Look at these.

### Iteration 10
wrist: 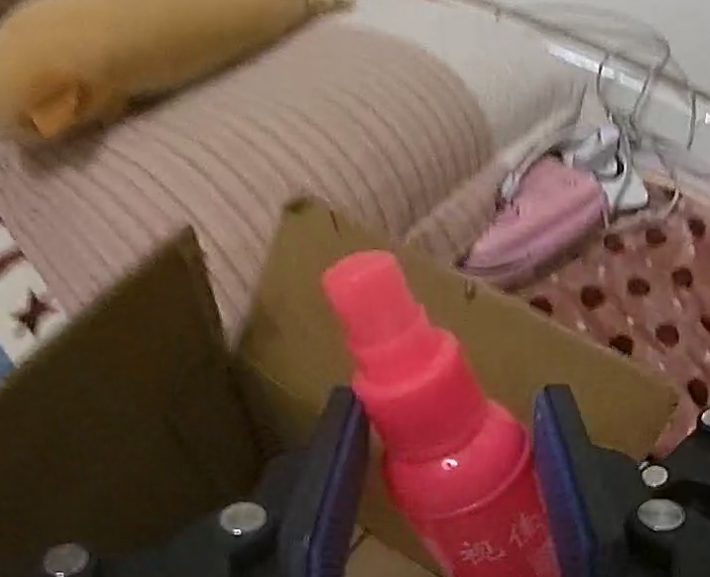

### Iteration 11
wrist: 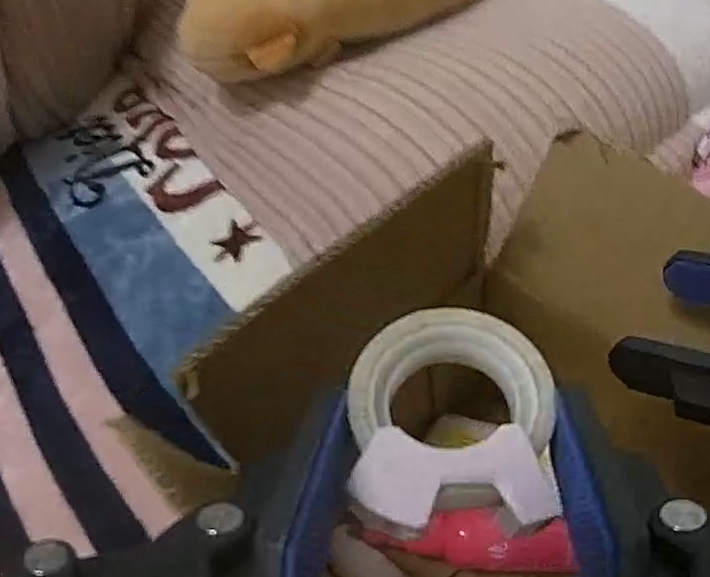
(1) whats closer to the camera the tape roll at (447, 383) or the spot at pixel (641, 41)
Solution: the tape roll at (447, 383)
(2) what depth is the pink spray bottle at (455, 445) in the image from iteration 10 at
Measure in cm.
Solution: 10.9 cm
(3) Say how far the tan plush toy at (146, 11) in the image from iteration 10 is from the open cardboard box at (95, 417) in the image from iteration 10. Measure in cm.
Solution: 31.0 cm
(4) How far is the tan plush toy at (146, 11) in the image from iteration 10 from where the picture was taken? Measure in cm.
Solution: 38.0 cm
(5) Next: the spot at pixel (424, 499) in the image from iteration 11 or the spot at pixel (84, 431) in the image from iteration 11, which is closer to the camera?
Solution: the spot at pixel (424, 499) in the image from iteration 11
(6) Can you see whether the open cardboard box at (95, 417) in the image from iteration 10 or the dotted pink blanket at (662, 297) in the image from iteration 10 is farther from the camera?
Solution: the dotted pink blanket
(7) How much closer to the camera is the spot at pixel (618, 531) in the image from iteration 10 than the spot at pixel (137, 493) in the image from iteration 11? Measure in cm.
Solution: 24.2 cm
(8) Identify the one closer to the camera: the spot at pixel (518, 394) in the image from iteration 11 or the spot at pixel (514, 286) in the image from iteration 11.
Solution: the spot at pixel (518, 394) in the image from iteration 11
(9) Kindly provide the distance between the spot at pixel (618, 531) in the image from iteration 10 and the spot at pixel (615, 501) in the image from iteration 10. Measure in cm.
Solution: 0.7 cm
